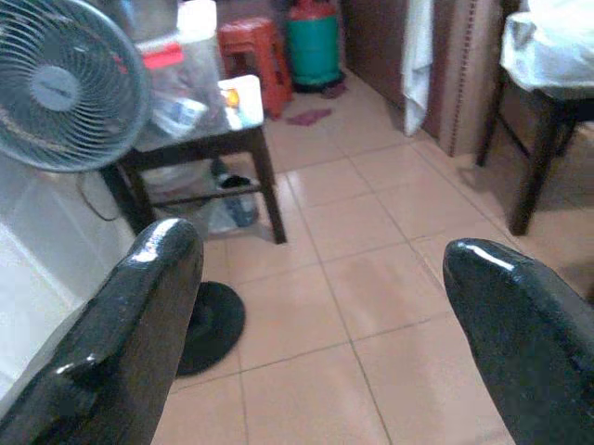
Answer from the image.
Tell me how far into the scene point <179, 52> sits, measured from the camera. Give it in centimetres. -> About 78.5cm
Who's farther from the camera here, point <66, 233> or point <490, 57>? -> Point <490, 57>
What is the distance between the camera and point <479, 72> (centimetres)? -> About 125.3cm
Is point <495, 211> nearer to the camera than point <287, 309>, or the other way round? -> Point <287, 309>
How much distance separates the camera from point <549, 14> (centimetres)? -> About 85.9cm
